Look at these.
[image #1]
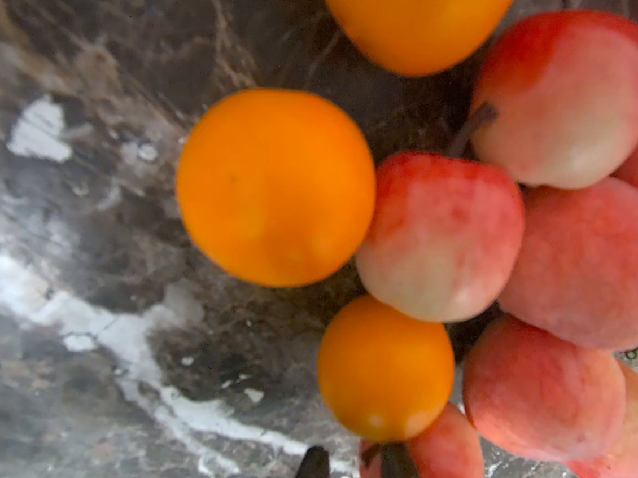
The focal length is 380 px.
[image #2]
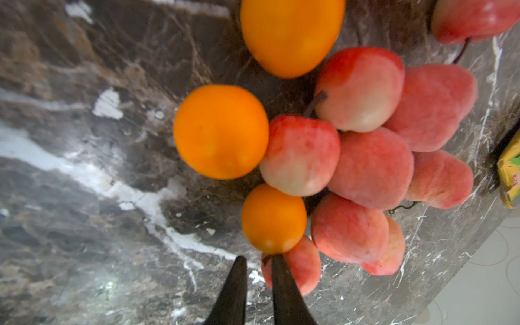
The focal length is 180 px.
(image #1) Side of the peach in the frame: right.
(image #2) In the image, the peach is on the right.
